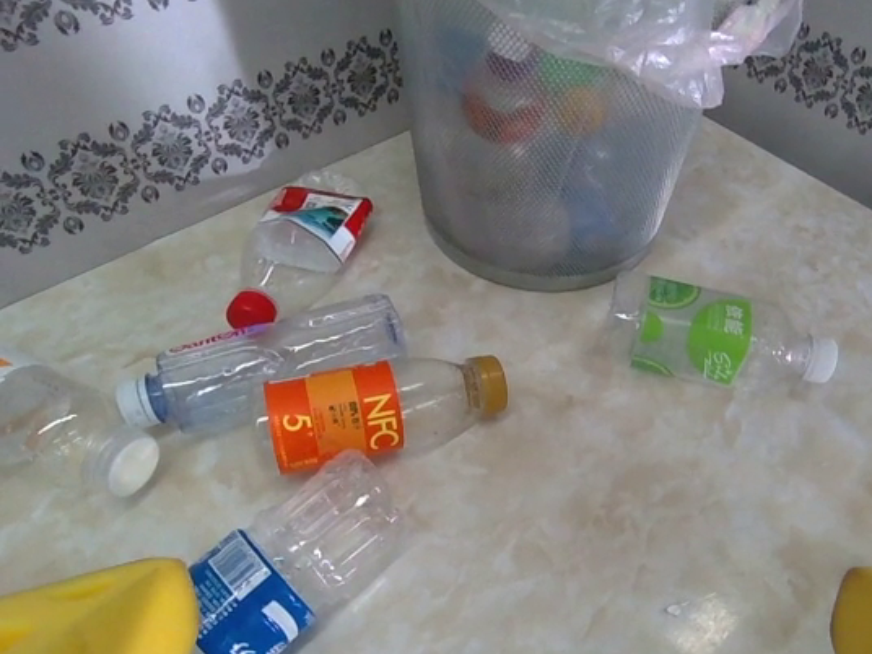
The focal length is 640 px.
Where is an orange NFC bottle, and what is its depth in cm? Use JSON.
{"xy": [384, 407], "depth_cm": 38.3}
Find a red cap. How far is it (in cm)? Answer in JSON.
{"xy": [251, 308], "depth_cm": 44.5}
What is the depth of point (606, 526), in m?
0.400
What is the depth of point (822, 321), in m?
0.516
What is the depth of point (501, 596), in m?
0.371
